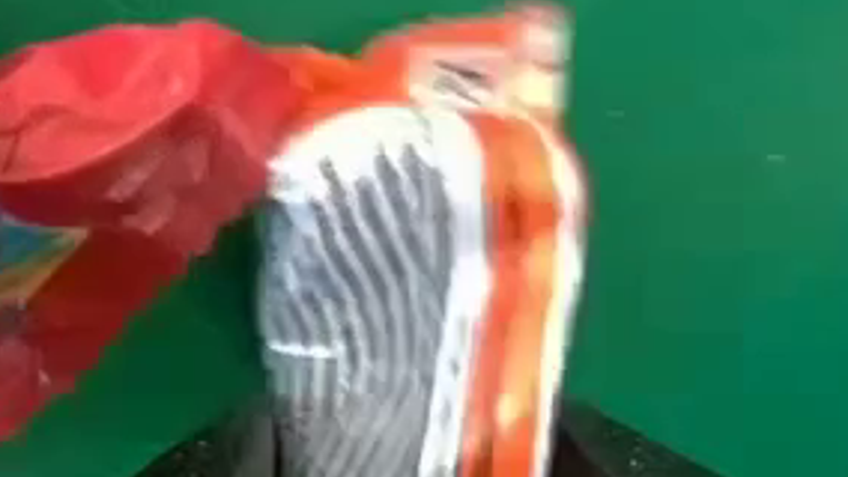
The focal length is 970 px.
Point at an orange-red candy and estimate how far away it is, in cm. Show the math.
Position in the image: (422, 412)
Edges: (267, 369), (562, 369)
Apparent span = 562 − 267 = 295 px
True span ≈ 3.0 cm
Depth = focal length × true span / apparent span = 970 × 3.0 / 295 = 9.9 cm
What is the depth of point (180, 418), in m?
0.113
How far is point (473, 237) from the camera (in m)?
0.086
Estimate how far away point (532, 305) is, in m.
0.088
